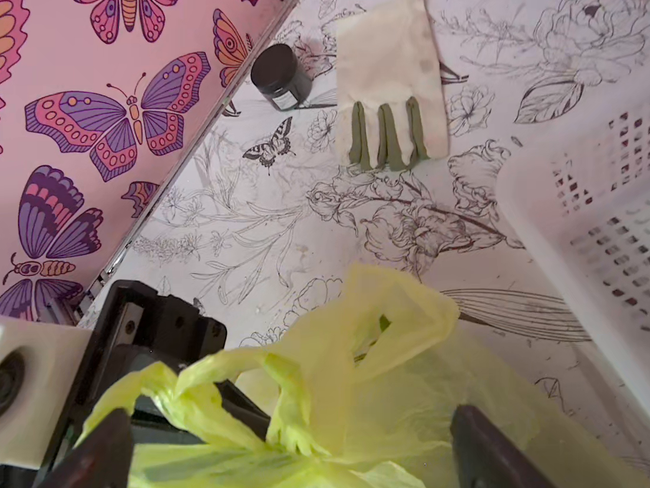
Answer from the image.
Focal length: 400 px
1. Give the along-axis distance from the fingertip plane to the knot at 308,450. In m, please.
The knot at 308,450: 0.024 metres.
